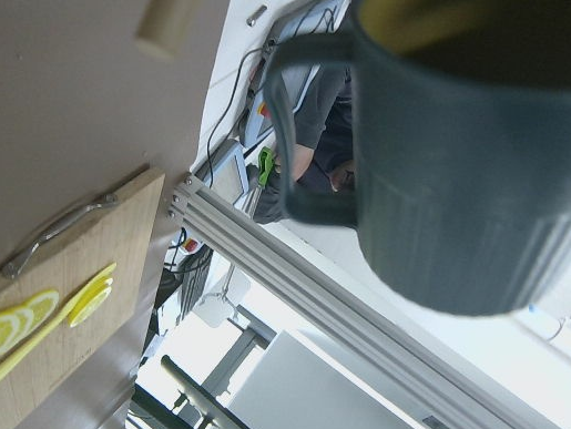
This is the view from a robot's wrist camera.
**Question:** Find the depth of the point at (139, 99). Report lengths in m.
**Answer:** Maybe 0.423 m.

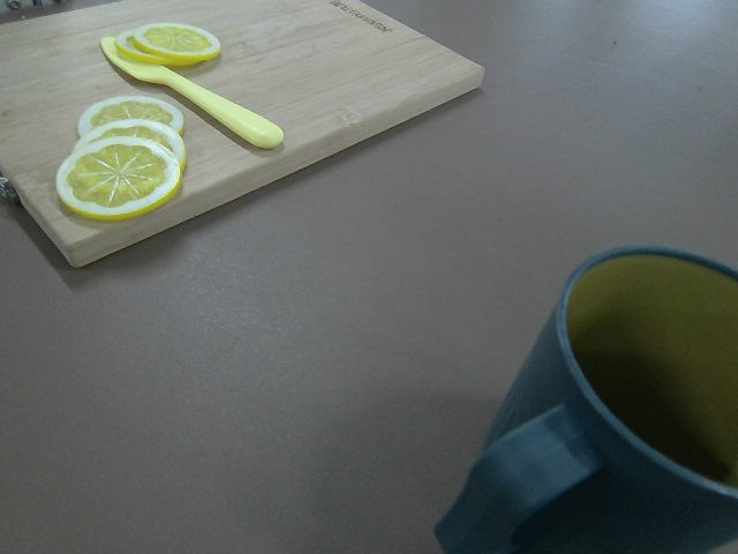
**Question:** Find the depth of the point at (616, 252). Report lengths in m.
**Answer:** Maybe 0.168 m.

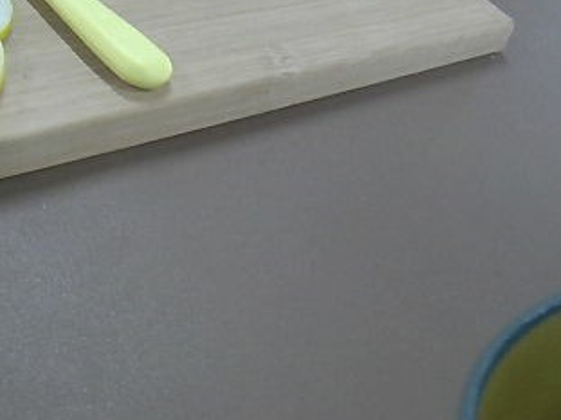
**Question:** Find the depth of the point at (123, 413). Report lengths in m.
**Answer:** Maybe 0.225 m.

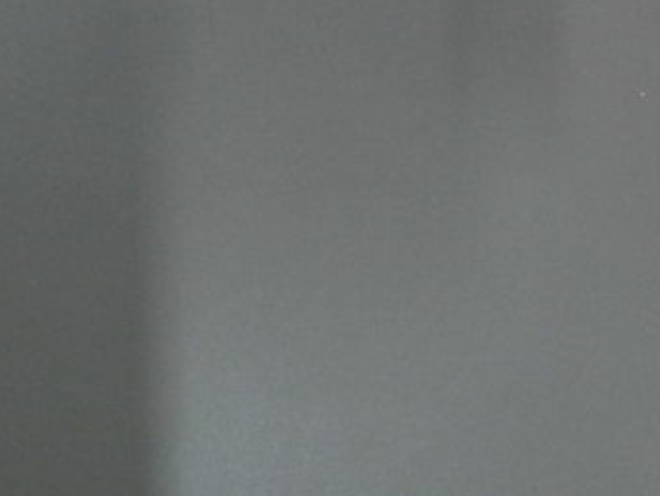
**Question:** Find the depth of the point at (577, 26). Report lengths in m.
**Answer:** Maybe 0.320 m.

